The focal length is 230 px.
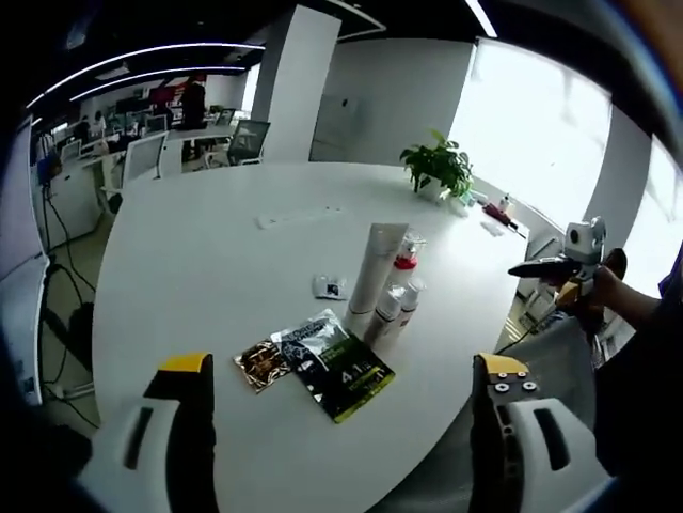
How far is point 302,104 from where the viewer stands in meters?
2.437

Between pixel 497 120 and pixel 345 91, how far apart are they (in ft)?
7.660

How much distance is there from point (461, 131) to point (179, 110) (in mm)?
4304

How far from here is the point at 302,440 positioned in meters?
0.198

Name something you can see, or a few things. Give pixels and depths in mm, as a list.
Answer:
- potted plant [439, 167]: 946 mm
- round white table [213, 267]: 393 mm

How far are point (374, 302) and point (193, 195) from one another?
27.01 inches

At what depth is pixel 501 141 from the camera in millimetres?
1747

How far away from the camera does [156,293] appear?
0.983 ft

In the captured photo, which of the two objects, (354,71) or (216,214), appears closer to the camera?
(216,214)

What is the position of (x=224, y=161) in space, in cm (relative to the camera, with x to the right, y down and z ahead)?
(-119.9, -94.1, 186.1)

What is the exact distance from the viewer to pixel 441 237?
739 mm

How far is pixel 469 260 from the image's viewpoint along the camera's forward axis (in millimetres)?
655

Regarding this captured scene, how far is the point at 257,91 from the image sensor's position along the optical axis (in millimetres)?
2334

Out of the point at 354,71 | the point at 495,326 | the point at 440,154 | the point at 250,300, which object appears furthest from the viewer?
the point at 354,71

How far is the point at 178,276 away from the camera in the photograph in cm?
34.8

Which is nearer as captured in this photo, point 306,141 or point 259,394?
point 259,394

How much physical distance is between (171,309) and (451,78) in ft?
10.159

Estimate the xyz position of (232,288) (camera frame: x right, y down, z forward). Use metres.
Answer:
(-0.204, 0.056, 0.367)
